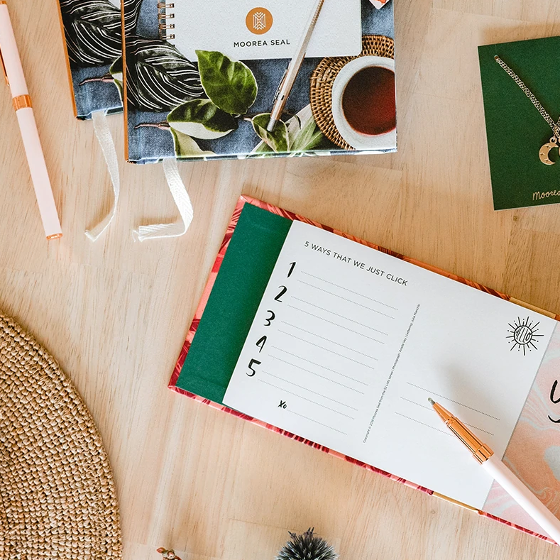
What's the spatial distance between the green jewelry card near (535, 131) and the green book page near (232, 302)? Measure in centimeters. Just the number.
18.4
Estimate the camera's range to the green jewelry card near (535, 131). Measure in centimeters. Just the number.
46.9
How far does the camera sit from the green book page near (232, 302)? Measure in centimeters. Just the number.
47.2
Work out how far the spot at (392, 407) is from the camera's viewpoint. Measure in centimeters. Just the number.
46.9
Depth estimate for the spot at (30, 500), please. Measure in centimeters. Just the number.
46.4
